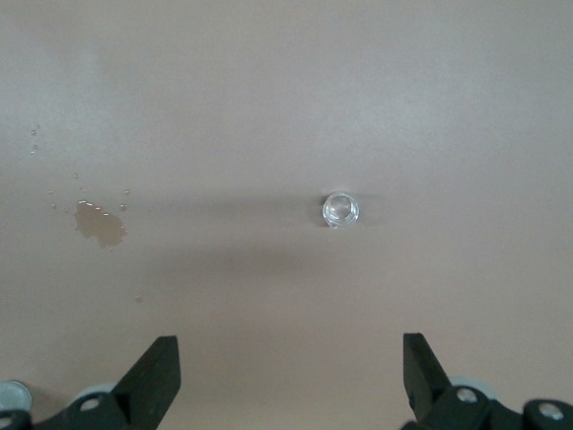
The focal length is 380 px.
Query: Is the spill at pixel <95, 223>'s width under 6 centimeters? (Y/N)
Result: Y
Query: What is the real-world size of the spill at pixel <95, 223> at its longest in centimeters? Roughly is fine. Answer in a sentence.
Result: I make the spill at pixel <95, 223> about 9 centimeters.
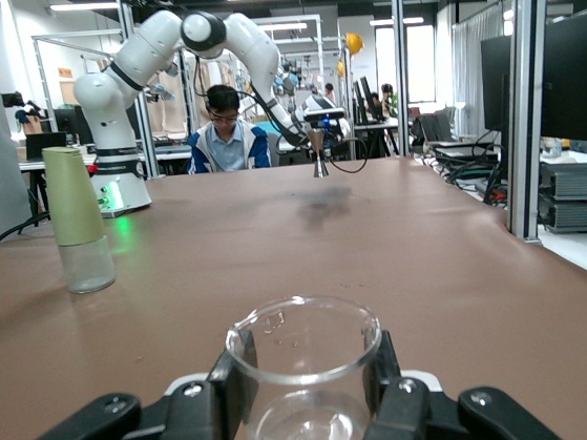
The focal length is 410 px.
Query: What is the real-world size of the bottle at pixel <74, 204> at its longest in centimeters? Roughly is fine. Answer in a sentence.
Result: I make the bottle at pixel <74, 204> about 23 centimeters.
